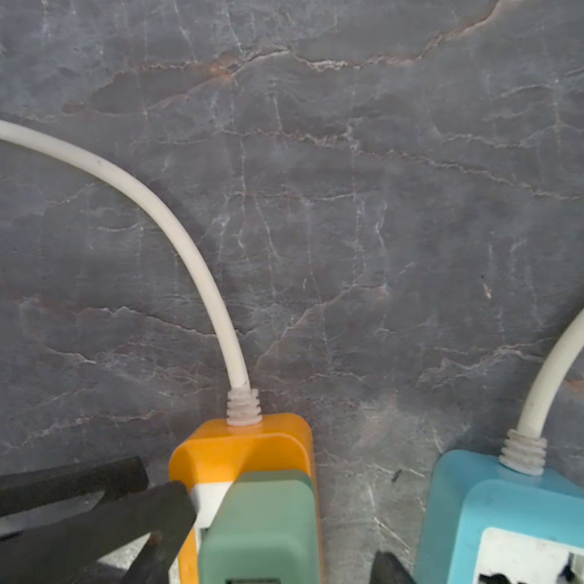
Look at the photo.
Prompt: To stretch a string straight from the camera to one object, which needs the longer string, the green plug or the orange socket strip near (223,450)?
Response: the orange socket strip

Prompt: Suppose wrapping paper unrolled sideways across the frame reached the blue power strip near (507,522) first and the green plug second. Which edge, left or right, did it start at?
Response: right

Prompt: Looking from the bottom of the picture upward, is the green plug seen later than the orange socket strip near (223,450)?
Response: no

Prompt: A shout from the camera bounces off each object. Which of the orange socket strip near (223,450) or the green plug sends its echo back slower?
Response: the orange socket strip

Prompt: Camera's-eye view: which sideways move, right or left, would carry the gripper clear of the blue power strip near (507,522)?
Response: left

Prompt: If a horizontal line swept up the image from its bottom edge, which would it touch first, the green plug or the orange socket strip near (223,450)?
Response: the green plug

